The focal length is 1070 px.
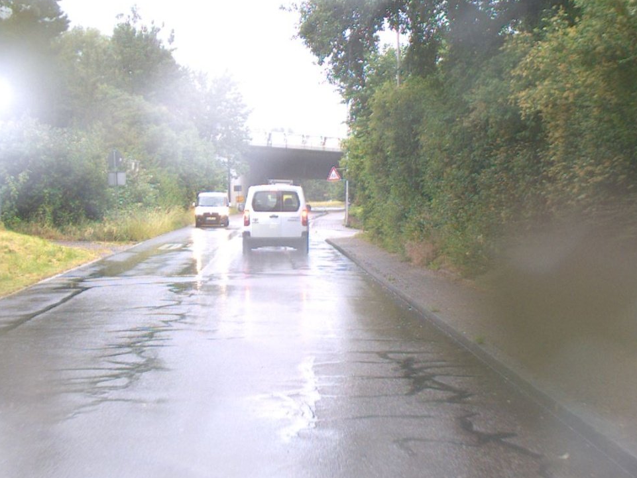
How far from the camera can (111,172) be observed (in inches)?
1758

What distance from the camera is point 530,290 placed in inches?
520

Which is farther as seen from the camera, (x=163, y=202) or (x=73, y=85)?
(x=163, y=202)

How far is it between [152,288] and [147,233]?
2198 cm

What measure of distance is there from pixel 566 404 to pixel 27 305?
397 inches

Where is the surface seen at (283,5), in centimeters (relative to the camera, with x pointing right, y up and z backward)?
(-74, 472, -2254)

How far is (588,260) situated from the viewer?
13.3m

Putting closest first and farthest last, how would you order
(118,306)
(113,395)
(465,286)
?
(113,395)
(118,306)
(465,286)

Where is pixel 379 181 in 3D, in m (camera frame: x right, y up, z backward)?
(1.79, 1.62, -31.41)

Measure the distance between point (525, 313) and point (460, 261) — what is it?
17.4 feet

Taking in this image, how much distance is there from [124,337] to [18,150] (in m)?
25.1

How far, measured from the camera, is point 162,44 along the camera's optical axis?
77846 millimetres

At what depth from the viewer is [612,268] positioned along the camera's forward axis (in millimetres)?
12705

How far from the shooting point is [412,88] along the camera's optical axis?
2565cm

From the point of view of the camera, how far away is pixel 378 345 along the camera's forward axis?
36.8ft

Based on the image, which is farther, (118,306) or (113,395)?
(118,306)

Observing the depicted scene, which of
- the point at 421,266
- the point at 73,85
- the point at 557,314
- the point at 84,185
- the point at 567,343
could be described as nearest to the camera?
the point at 567,343

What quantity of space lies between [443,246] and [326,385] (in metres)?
12.4

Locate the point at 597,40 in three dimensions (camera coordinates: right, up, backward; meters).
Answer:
(2.66, 1.80, -10.18)

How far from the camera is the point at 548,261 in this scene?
15036mm

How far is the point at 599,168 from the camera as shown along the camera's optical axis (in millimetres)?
12151

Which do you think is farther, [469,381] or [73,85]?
[73,85]

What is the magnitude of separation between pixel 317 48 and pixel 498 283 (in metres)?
8.57
